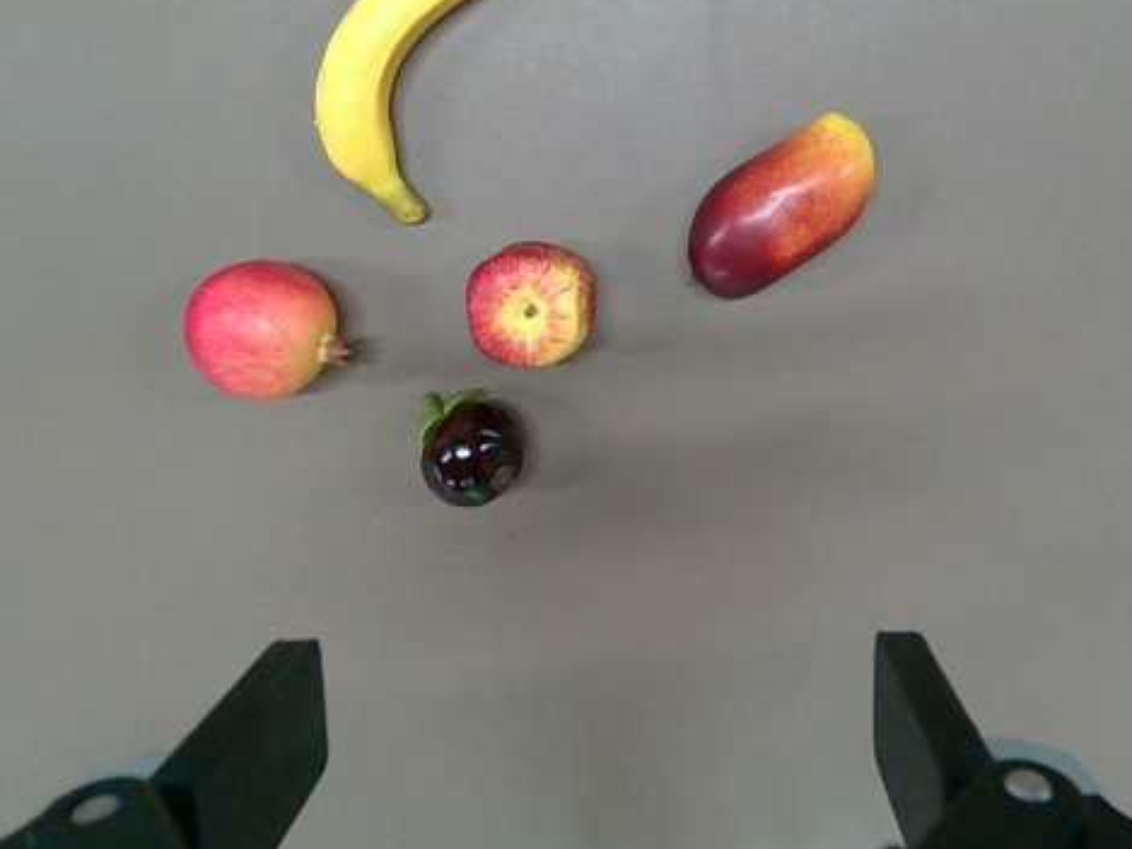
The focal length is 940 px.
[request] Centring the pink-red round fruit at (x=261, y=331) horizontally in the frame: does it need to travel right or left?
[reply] right
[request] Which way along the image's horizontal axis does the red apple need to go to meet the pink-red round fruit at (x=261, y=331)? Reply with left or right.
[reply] left
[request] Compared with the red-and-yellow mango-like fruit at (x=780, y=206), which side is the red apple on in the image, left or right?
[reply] left
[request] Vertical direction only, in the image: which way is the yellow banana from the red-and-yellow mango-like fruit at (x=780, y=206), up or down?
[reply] up
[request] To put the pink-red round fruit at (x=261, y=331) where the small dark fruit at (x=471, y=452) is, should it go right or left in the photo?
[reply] right
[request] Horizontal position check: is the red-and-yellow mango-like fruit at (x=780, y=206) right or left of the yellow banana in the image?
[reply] right
